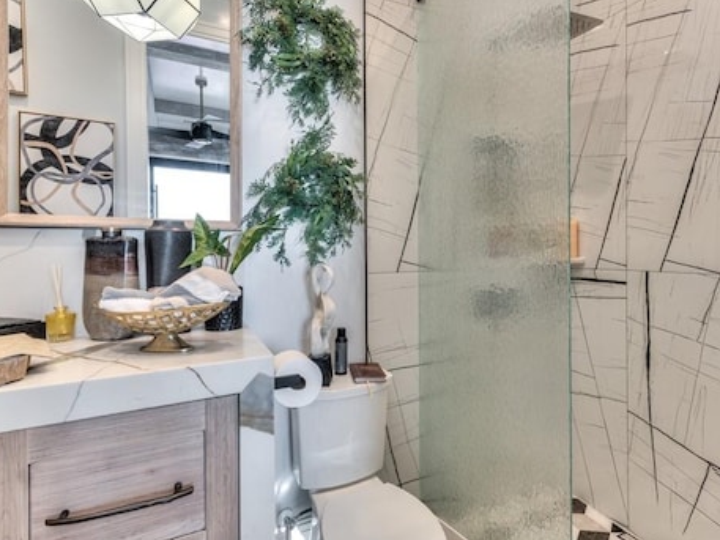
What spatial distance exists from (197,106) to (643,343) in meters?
1.80

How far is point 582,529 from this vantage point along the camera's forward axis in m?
1.86

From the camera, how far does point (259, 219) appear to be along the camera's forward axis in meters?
1.63

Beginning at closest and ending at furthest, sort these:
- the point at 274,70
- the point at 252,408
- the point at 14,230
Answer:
1. the point at 252,408
2. the point at 14,230
3. the point at 274,70

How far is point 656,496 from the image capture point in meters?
1.67

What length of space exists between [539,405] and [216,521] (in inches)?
32.0

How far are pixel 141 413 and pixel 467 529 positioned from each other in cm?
124

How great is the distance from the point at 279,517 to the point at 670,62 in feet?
6.77

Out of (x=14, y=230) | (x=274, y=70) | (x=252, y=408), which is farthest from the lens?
(x=274, y=70)

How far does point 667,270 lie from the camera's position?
62.3 inches

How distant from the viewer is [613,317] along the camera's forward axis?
181 cm

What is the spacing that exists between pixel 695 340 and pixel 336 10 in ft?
5.68

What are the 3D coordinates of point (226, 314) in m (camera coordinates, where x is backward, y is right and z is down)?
(-1.46, -0.40, 0.13)

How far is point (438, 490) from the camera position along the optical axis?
1811mm

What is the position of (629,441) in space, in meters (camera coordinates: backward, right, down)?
(-1.77, 1.06, 0.67)

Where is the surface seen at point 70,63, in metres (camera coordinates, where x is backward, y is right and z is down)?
(-1.34, -0.81, -0.58)

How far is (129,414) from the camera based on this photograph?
0.91 meters

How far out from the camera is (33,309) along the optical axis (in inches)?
51.9

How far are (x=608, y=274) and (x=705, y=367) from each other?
486 millimetres

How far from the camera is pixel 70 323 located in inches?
50.1

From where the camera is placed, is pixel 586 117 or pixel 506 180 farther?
pixel 586 117

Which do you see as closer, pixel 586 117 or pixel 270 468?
pixel 270 468

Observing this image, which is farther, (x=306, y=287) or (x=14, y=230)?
(x=306, y=287)
